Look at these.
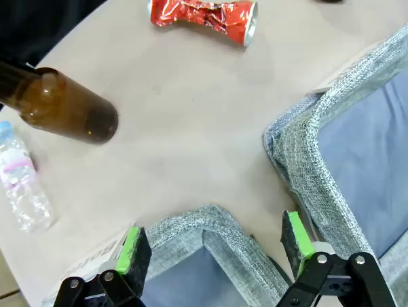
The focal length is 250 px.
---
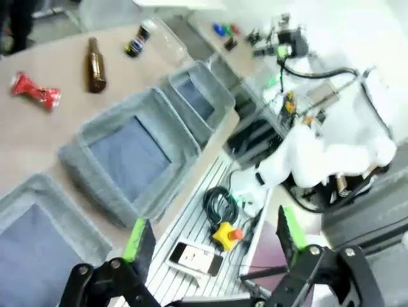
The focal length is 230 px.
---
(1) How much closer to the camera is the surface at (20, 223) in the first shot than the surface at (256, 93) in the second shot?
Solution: 163 cm.
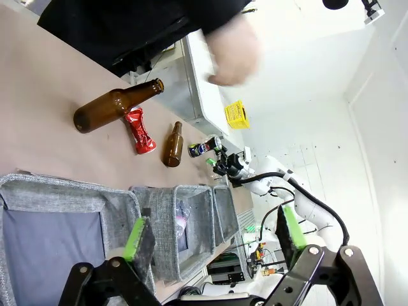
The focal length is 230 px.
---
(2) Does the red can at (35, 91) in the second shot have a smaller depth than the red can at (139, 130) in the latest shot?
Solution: Yes.
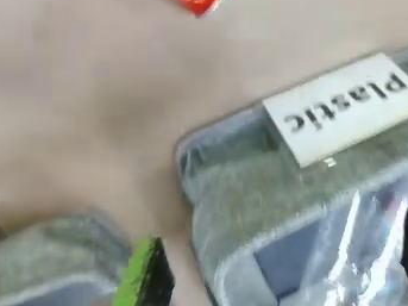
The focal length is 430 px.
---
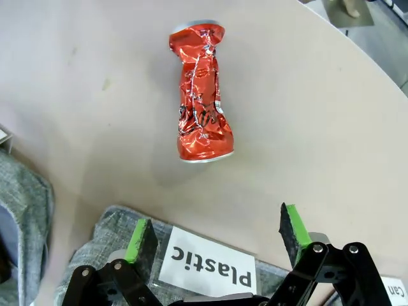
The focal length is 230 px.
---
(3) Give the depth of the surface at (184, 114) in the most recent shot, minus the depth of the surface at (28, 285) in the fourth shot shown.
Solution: -7 cm.
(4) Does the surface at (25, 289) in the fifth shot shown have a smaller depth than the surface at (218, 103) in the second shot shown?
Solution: Yes.
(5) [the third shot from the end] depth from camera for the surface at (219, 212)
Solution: 105 cm.
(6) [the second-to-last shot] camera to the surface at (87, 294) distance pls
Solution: 37 cm.
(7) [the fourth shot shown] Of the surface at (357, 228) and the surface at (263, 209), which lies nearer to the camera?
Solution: The surface at (263, 209).
